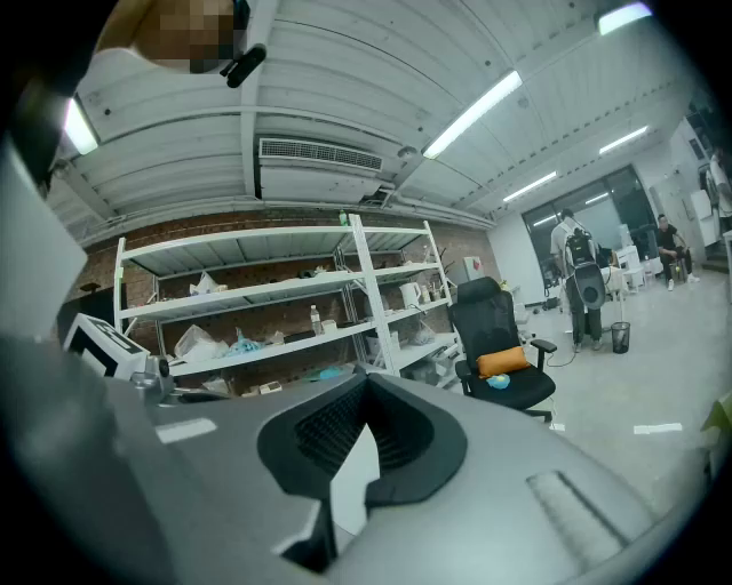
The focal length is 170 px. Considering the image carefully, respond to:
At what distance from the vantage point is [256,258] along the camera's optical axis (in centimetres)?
152.1

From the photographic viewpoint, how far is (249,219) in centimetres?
164.9

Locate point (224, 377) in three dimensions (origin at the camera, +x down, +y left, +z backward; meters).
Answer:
(0.597, 0.978, -0.906)

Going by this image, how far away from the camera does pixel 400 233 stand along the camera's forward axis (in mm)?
1760

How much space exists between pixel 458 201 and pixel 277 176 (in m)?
3.40

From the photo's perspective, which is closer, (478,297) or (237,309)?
(478,297)

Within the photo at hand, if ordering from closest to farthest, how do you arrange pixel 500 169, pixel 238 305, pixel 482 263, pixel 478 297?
pixel 478 297 < pixel 238 305 < pixel 500 169 < pixel 482 263

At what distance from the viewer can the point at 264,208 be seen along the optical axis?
1702 mm

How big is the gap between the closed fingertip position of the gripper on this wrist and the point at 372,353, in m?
1.89

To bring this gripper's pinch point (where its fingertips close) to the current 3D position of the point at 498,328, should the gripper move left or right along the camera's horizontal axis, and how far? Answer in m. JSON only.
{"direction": "right", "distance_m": 0.977}

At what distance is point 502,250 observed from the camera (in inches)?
154.74

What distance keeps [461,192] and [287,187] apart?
3.04m

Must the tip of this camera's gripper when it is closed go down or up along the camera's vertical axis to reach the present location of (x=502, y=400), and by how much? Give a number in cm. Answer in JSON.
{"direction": "down", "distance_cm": 54.1}

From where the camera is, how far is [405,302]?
1758 mm

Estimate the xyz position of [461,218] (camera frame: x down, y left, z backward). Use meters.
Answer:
(-1.486, -1.935, -3.180)

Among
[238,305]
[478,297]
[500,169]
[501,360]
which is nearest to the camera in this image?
[501,360]

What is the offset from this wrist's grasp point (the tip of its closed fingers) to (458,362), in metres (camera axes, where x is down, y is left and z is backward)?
(0.432, -0.608, -0.924)

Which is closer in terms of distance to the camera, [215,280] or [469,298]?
[469,298]

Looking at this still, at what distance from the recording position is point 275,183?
143.8cm

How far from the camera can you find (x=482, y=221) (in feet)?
11.44

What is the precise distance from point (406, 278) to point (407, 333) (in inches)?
30.15

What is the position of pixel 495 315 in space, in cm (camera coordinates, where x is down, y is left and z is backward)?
(19.4, -96.7, -112.9)

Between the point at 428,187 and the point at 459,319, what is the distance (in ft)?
7.84

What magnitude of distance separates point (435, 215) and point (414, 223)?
40.6 cm

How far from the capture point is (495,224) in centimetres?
382.5

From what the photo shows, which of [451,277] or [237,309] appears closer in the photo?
[237,309]

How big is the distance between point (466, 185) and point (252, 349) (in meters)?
3.79
